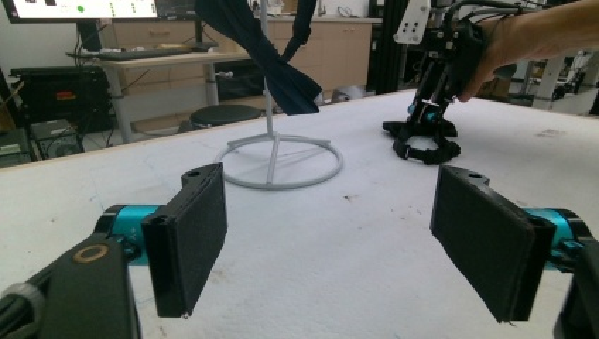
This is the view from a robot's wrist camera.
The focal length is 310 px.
The distance from the camera to the surface at [45, 33] comes out to 225 cm.
The camera sees the surface at [174, 109] at a depth of 185 cm.
Seen from the camera, the surface at [295, 102] lies at a depth of 25 cm.
Of the surface at [530, 278] and the surface at [50, 57], the one farther from the camera is the surface at [50, 57].
Of the surface at [267, 54] and the surface at [411, 154], the one with the larger depth is the surface at [411, 154].
The straight-line distance between the surface at [174, 109] and the surface at [295, 102] is 180 cm.
Measured in 3D, the distance from the surface at [411, 154] to the surface at [530, 278] is 28 cm.
